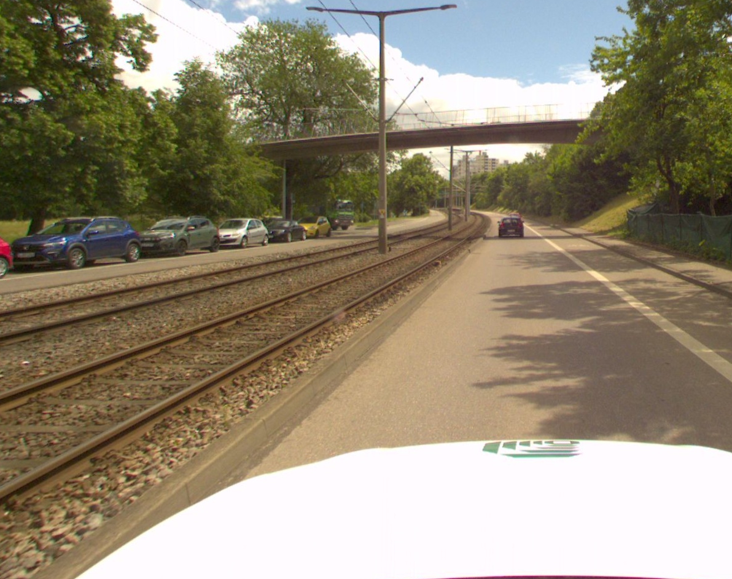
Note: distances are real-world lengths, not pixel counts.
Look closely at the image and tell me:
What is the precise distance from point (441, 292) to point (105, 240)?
13.6 m

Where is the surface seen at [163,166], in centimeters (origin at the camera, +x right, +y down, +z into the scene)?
(-988, -641, 3407)

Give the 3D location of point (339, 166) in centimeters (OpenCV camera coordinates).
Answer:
(-189, -1076, 5448)

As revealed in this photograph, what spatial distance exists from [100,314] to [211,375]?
555cm

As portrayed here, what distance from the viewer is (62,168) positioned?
23717 millimetres

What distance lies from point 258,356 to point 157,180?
91.9 feet

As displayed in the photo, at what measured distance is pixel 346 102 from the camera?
50050mm

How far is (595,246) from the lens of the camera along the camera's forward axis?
27.8 meters

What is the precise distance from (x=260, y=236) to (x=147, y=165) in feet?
23.5

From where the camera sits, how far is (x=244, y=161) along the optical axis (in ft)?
130

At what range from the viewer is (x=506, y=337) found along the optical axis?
304 inches

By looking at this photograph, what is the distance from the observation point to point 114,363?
758cm

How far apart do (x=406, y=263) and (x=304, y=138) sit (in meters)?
30.8

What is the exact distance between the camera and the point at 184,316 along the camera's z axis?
36.3ft

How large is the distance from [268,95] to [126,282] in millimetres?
38588

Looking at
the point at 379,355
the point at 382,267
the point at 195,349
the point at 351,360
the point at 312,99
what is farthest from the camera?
the point at 312,99

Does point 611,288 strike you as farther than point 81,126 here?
No

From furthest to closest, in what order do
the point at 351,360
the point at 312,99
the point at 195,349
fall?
the point at 312,99
the point at 195,349
the point at 351,360

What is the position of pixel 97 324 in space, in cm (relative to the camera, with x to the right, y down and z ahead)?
(-389, 45, 1070)

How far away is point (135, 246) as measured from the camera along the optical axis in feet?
77.0

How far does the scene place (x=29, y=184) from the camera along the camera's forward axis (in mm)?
23470

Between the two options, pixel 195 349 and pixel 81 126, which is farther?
pixel 81 126
